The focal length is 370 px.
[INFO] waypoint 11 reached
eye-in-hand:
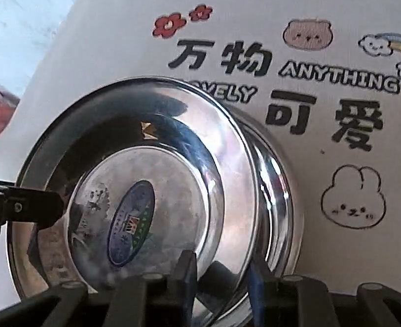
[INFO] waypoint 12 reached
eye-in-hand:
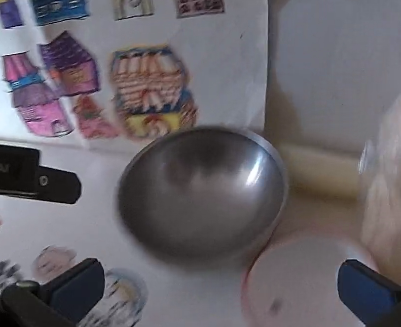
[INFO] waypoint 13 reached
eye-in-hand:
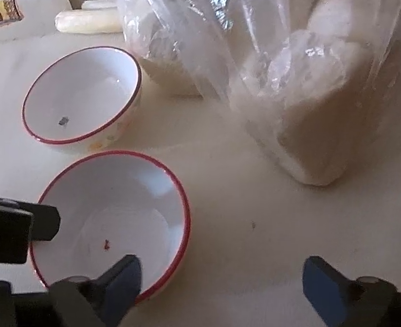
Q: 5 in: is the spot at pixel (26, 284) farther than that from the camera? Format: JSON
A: {"value": true}
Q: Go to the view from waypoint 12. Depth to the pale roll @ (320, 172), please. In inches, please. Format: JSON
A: {"value_in": 11.3}
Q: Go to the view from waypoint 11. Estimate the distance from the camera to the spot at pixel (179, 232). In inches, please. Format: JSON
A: {"value_in": 6.9}
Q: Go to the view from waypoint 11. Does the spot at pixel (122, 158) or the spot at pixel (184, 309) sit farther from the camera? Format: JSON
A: {"value": "spot at pixel (122, 158)"}
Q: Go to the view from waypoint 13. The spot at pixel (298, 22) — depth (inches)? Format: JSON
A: {"value_in": 6.2}
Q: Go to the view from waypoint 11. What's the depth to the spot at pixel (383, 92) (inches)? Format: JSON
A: {"value_in": 9.0}
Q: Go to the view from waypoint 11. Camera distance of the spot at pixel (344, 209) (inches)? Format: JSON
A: {"value_in": 8.2}
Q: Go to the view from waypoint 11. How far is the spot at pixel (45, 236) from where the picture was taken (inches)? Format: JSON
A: {"value_in": 7.4}
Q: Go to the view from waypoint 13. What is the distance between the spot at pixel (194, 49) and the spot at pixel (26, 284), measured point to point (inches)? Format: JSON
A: {"value_in": 7.3}
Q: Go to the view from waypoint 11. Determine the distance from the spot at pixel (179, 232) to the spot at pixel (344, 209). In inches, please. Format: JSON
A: {"value_in": 4.1}
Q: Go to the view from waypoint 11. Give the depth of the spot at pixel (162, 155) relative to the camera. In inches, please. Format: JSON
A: {"value_in": 7.5}
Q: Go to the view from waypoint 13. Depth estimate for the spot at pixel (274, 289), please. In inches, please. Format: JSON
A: {"value_in": 7.3}
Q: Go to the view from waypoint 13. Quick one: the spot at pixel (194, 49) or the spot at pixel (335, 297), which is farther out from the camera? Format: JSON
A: {"value": "spot at pixel (194, 49)"}
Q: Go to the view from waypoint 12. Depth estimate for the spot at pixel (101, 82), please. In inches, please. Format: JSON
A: {"value_in": 12.5}
